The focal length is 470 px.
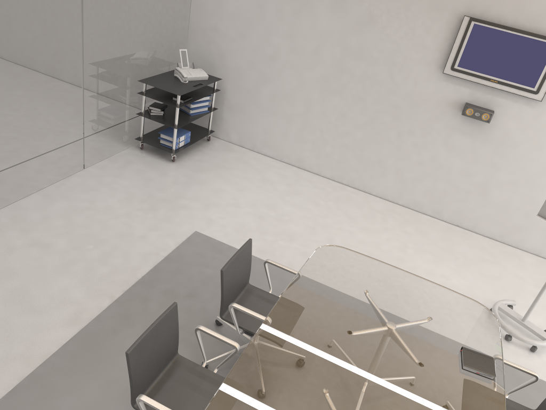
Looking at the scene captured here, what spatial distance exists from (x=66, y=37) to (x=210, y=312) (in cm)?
278

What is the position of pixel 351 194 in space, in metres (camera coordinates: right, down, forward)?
(0.98, -0.13, 5.89)

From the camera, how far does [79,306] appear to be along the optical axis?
11.5ft

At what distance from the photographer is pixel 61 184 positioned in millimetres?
4805

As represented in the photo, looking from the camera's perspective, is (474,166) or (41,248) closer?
(41,248)

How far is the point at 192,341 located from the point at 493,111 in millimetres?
3855

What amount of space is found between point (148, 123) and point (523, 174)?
14.6 feet

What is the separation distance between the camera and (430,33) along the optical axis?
16.3 ft

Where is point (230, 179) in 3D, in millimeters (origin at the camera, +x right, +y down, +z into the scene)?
(-509, -307, 5610)

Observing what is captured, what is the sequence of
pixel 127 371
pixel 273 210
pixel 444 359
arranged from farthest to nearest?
pixel 273 210 > pixel 127 371 > pixel 444 359

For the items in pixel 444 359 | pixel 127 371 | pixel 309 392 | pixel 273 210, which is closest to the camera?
pixel 309 392

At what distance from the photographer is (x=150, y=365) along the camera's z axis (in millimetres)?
2484

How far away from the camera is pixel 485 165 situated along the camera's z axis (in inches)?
209

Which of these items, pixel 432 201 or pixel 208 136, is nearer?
pixel 432 201

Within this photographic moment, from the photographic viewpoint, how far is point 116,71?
5.05 meters

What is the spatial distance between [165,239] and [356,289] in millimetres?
2000

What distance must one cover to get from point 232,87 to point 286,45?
93 cm

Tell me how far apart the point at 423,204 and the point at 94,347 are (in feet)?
13.5

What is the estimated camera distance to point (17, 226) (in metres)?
4.13

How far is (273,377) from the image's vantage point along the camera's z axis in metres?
2.39

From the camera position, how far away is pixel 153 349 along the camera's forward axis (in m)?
2.47

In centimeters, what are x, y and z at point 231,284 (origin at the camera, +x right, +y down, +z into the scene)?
(-27, 52, 308)
